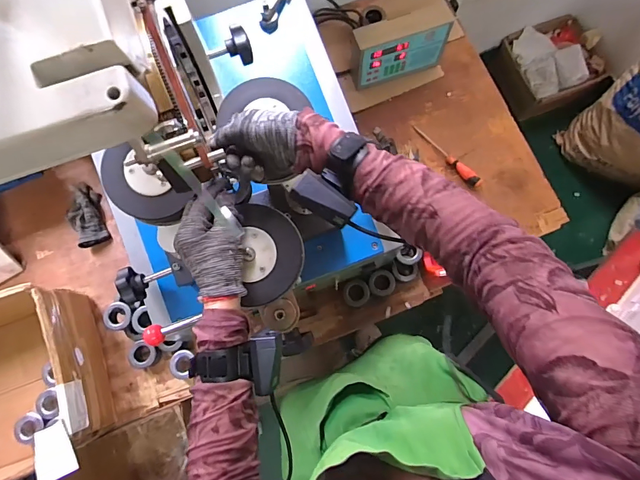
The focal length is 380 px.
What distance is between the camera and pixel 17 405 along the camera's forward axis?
0.858 meters

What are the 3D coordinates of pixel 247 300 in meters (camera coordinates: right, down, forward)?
(-0.092, 0.077, 0.483)

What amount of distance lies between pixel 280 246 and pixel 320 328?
42.8 centimetres

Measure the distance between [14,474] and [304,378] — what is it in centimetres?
85.4

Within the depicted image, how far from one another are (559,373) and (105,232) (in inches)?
37.75

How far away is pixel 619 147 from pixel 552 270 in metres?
1.390

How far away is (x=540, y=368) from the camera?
0.893 ft

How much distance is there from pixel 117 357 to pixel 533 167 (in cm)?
107.6

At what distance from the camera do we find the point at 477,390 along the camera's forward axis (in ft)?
1.850

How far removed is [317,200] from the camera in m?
0.399

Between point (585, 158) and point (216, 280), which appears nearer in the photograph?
point (216, 280)

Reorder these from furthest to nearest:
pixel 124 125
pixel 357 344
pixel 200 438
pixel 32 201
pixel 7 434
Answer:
1. pixel 357 344
2. pixel 32 201
3. pixel 7 434
4. pixel 200 438
5. pixel 124 125

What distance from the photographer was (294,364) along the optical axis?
1.354m

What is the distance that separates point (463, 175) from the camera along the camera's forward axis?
0.924 meters

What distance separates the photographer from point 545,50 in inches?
59.52

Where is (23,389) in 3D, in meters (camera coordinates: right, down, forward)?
(-0.678, 0.341, 0.871)

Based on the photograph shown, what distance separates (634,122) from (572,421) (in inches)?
56.19

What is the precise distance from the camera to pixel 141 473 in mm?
1084

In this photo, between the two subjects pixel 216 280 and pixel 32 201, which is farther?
pixel 32 201

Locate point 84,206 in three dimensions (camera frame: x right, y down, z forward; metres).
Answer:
(-0.561, -0.080, 0.908)

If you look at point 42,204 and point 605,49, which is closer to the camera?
point 42,204

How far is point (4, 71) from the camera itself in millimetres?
157

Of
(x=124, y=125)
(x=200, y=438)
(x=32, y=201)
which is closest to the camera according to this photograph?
(x=124, y=125)
